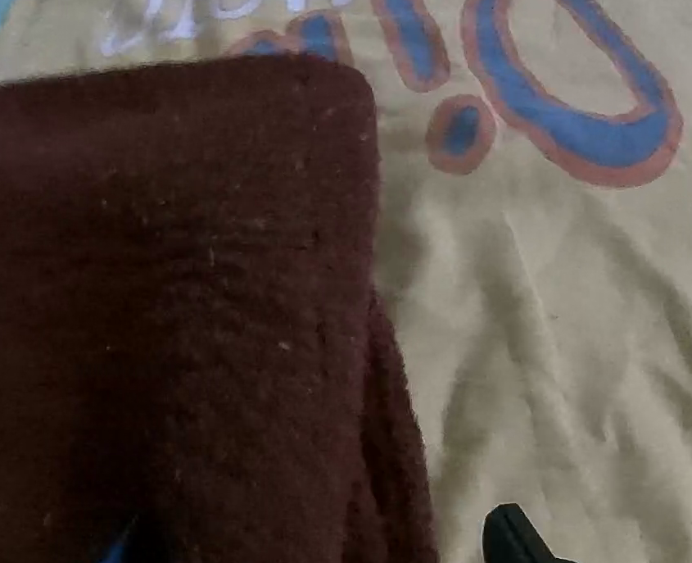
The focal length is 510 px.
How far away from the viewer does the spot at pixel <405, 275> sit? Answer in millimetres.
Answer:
about 205 mm
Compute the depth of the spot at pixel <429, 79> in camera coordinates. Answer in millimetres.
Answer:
about 254 mm
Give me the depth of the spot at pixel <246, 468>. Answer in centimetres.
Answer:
about 9.5 cm
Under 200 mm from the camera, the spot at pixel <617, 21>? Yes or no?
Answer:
no
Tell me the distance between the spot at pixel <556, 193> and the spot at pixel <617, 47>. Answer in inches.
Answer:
about 5.9 in
